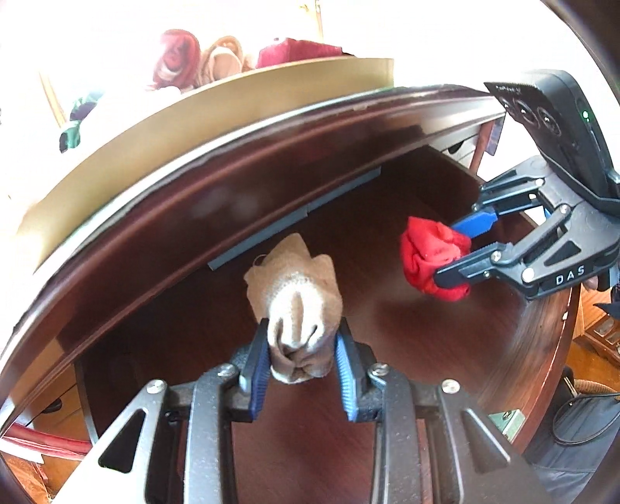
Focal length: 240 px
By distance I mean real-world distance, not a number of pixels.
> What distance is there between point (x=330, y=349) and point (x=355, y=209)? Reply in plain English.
distance from point (x=330, y=349) to point (x=355, y=209) is roughly 23.6 cm
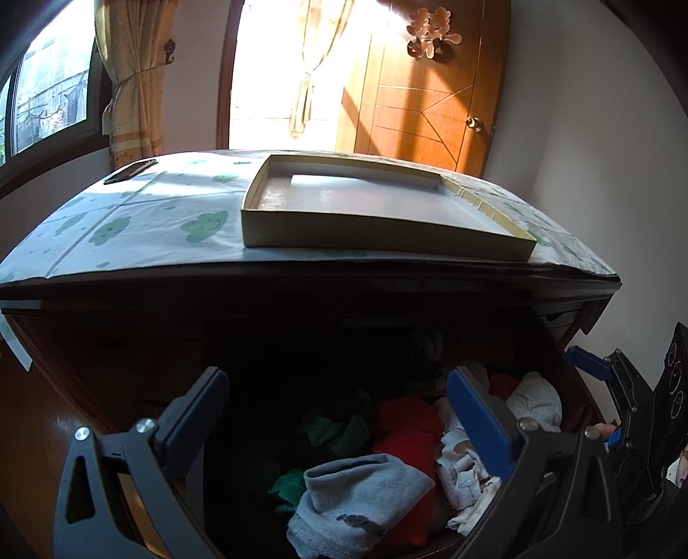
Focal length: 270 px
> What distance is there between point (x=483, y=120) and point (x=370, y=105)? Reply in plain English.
distance from point (x=483, y=120) to point (x=370, y=105) is roughly 59.6 cm
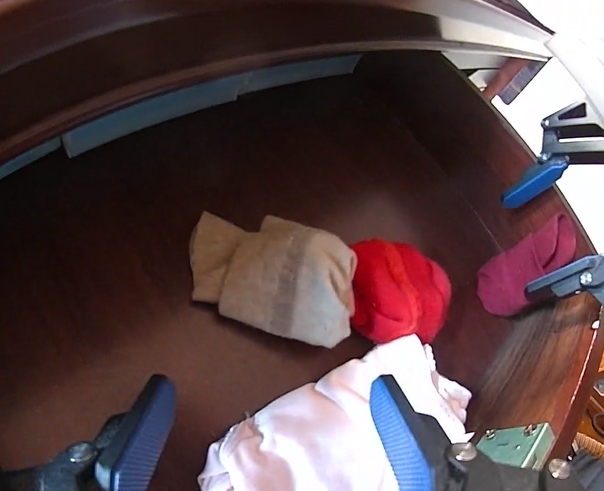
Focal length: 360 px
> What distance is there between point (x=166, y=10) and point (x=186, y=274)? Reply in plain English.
distance from point (x=166, y=10) to point (x=186, y=274) is roughly 15.7 cm
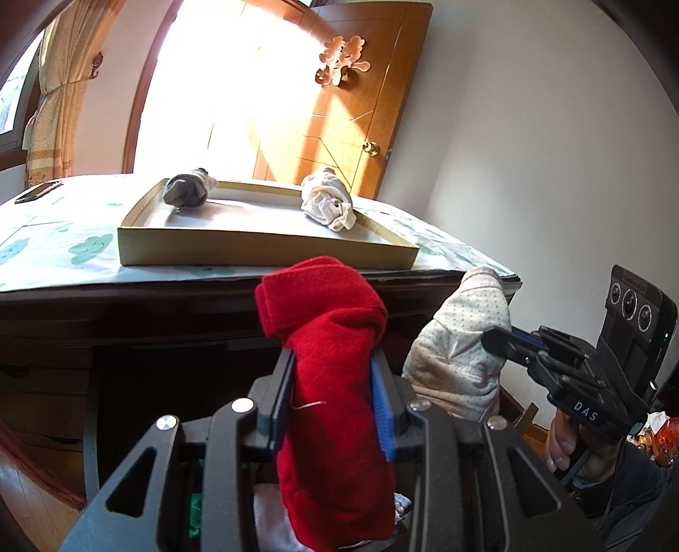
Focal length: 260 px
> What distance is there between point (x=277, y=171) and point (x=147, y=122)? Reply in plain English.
distance from point (x=277, y=171) to point (x=147, y=122) is roughly 166.0 cm
